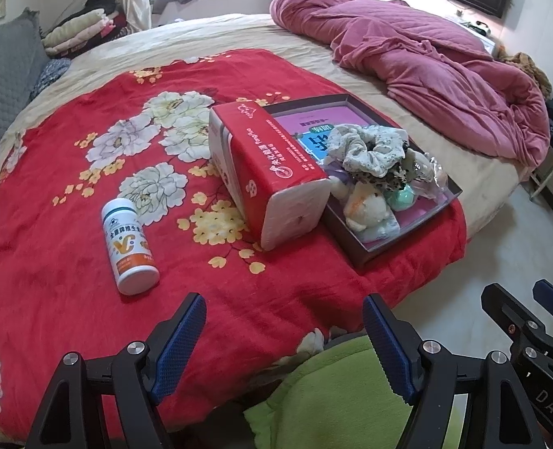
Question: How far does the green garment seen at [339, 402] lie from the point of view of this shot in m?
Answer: About 0.163 m

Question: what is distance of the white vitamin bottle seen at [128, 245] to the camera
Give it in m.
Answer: About 0.227 m

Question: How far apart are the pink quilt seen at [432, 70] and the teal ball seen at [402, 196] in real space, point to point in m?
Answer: About 0.436 m

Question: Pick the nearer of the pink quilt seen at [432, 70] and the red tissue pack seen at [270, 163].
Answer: The red tissue pack

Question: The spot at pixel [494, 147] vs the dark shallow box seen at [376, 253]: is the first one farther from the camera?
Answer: Yes

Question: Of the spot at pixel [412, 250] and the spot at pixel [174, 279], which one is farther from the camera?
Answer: The spot at pixel [412, 250]

